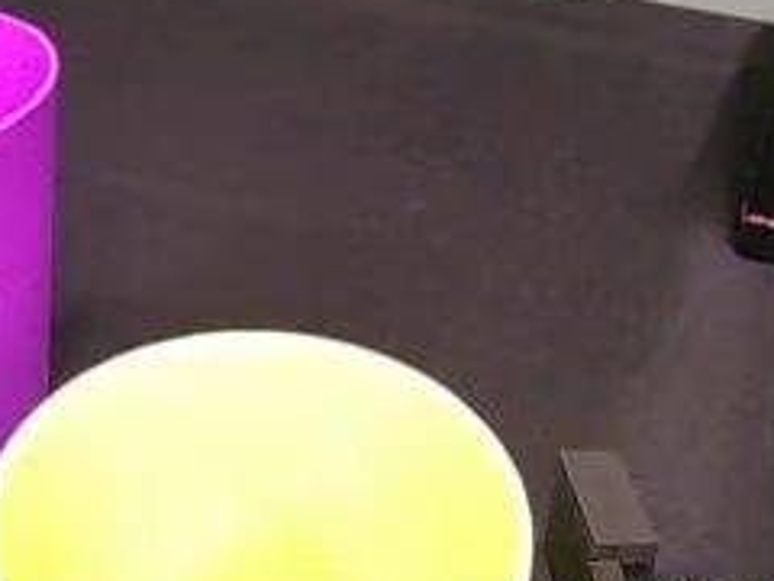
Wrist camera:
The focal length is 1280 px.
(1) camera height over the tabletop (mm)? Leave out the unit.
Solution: 190
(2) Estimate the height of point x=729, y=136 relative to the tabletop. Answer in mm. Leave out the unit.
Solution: 0
